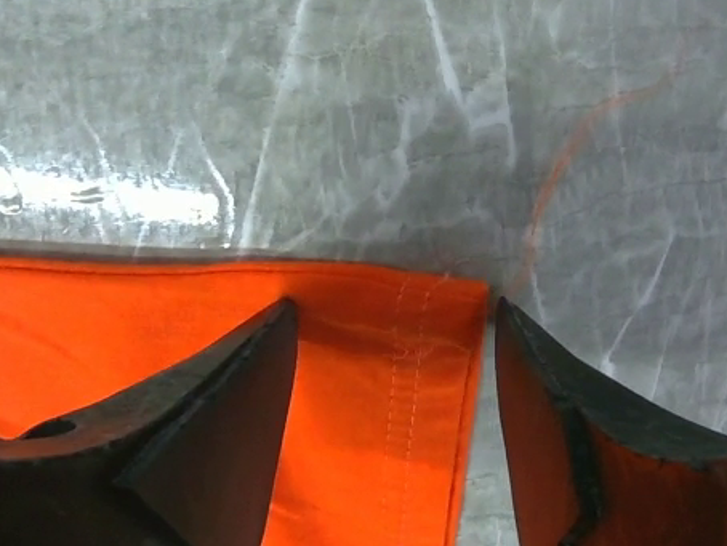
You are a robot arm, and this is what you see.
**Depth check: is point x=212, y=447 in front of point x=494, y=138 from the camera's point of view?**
yes

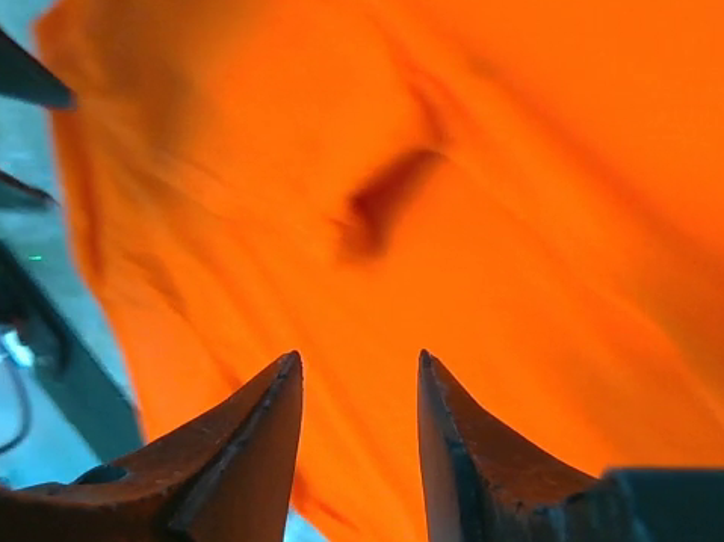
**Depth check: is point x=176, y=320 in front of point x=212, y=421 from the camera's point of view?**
no

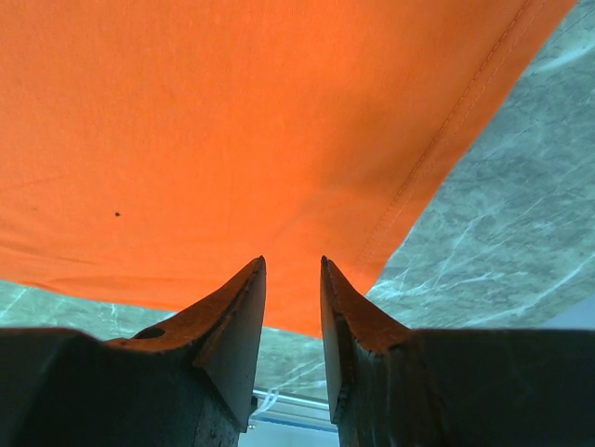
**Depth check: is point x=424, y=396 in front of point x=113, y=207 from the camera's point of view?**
yes

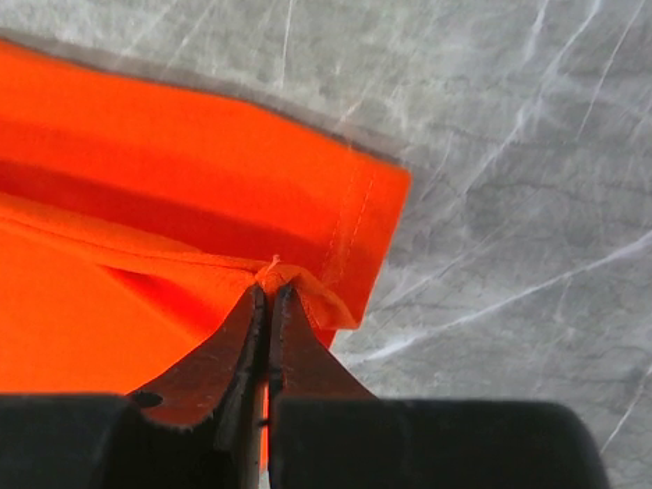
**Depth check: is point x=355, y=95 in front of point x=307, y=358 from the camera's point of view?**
no

